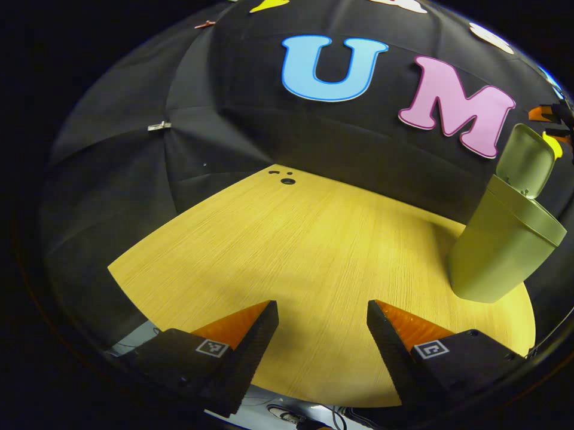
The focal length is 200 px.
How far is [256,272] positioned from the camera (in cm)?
33.9

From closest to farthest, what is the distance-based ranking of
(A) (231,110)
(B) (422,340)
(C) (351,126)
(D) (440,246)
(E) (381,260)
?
(B) (422,340) → (E) (381,260) → (D) (440,246) → (C) (351,126) → (A) (231,110)

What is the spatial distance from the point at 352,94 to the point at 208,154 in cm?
61.5

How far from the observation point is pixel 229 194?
582 millimetres

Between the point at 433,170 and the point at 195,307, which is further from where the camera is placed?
the point at 433,170

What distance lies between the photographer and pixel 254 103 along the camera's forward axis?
0.602 meters

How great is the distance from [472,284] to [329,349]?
0.324m

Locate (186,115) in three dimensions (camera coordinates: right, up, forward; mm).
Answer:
(-435, 458, 611)

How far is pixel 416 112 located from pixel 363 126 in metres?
0.177

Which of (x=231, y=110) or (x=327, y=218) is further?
(x=231, y=110)

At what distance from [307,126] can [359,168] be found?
247 mm

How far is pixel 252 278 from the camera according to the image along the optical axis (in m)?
0.324

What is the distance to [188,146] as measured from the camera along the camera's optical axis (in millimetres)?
684

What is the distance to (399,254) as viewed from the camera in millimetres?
399

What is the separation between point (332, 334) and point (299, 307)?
7.4 centimetres

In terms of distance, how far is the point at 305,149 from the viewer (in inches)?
25.84

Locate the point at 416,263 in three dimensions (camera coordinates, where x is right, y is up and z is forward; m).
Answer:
(0.308, -0.133, 0.371)

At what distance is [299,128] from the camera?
24.01 inches

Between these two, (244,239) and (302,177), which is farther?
(302,177)

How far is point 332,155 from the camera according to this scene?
625 mm

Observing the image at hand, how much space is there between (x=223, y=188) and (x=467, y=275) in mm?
923

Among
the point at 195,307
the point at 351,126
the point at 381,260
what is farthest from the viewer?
the point at 351,126

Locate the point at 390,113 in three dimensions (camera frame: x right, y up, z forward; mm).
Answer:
(288, 350, 432)
